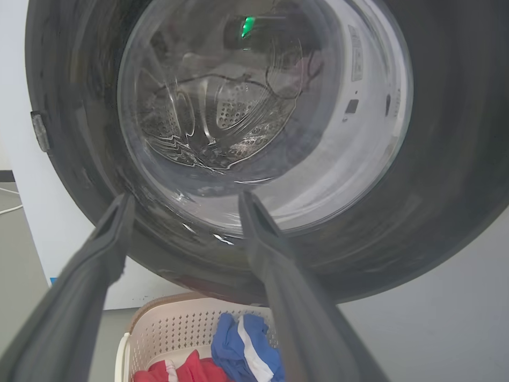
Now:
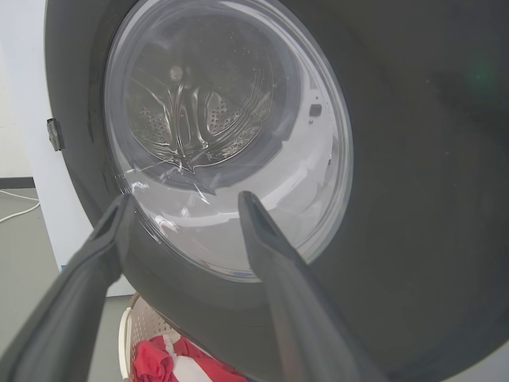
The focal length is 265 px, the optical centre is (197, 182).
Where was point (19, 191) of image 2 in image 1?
[10, 184]
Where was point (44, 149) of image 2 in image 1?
[27, 145]
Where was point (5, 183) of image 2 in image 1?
out of view
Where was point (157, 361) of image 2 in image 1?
out of view
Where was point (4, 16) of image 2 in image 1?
out of view
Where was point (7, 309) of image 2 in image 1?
out of view
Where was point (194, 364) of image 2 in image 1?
out of view
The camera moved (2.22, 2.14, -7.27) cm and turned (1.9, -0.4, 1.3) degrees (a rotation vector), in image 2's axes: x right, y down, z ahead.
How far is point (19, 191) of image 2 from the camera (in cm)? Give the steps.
In image 1: (10, 184)
Lens distortion: small
With the camera's turn undone = (10, 184) rotated by (-1.9, 0.4, -1.3) degrees = (13, 197)
Parallax in x = 13 − 19 = -6 px, too small to triangulate
Depth by eye ≈ 105.4 cm
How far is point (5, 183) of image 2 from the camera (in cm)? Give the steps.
In image 1: out of view, so can't triangulate
Depth by eye ≈ 104.4 cm
